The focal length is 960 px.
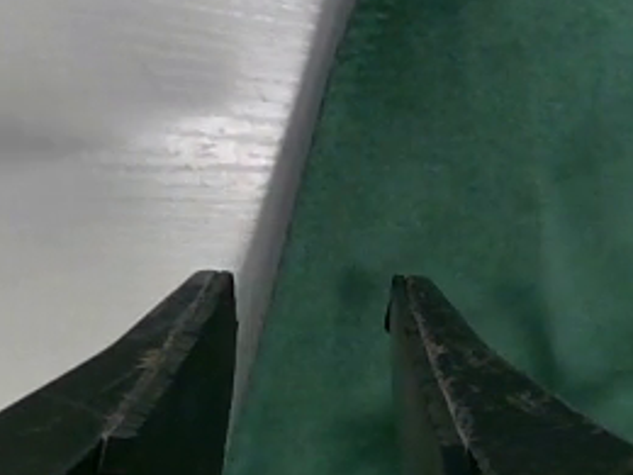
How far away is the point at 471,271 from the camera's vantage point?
0.696ft

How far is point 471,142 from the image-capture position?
197mm

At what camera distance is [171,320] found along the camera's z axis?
0.394ft

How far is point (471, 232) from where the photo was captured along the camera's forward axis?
8.18 inches

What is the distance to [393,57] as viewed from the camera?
0.599ft

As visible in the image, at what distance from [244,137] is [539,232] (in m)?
0.073

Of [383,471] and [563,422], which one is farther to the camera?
[383,471]

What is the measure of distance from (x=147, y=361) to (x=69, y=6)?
3.12 inches

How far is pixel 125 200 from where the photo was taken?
0.592 ft

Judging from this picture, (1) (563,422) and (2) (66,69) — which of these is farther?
(2) (66,69)

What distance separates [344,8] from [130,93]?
0.141 feet

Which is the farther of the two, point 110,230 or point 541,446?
point 110,230

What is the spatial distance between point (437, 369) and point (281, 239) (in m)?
0.098

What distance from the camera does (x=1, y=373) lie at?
0.188 meters

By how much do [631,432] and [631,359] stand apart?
0.023 metres

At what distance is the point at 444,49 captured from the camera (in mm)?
185

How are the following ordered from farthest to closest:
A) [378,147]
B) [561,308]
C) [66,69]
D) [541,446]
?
[561,308] > [378,147] > [66,69] > [541,446]

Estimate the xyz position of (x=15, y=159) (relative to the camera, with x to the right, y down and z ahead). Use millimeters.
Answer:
(-53, -14, 169)

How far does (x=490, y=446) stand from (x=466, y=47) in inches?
4.74

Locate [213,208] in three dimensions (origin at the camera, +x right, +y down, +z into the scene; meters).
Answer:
(-0.020, -0.006, 0.187)

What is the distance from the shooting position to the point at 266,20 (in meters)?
0.174

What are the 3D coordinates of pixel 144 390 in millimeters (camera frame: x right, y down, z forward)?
(-17, 15, 96)

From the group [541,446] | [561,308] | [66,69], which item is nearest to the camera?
[541,446]
